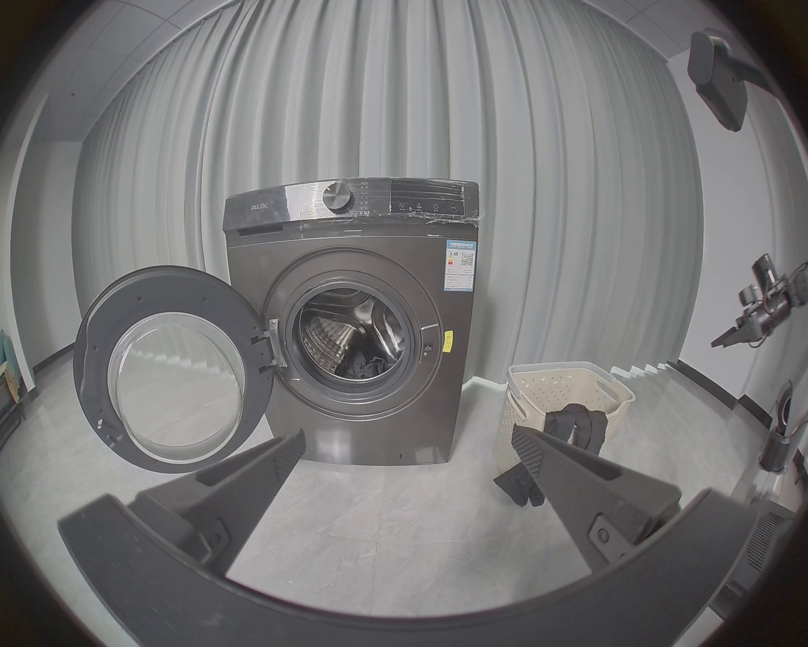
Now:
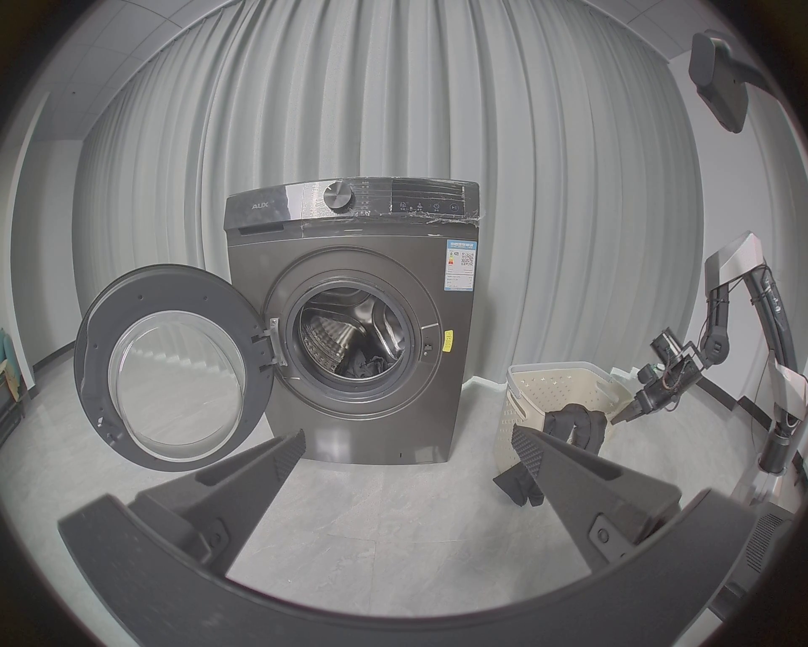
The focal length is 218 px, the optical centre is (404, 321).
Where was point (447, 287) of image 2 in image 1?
[447, 287]
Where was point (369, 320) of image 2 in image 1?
[368, 321]
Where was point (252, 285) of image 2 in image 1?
[251, 287]
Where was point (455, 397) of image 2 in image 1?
[455, 398]
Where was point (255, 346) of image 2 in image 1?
[254, 348]
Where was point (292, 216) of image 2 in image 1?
[291, 217]
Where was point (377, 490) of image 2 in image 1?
[377, 491]
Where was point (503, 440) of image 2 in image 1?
[504, 441]
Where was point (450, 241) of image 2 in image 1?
[449, 242]
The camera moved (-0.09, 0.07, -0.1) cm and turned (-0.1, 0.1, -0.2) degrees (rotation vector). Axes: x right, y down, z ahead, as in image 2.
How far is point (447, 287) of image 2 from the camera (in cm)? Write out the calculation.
In image 1: (447, 287)
Lens distortion: small
Without the rotation = (447, 287) rotated by (0.1, -0.1, 0.2) degrees = (447, 287)
Parallax in x = 447 - 447 = 0 px, too small to triangulate
Estimated depth ≈ 47.4 cm
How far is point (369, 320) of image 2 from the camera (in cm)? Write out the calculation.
In image 1: (368, 321)
Lens distortion: small
Without the rotation = (368, 321) rotated by (0.1, -0.1, 0.2) degrees = (368, 320)
Parallax in x = 368 - 369 = -1 px, too small to triangulate
Estimated depth ≈ 80.9 cm
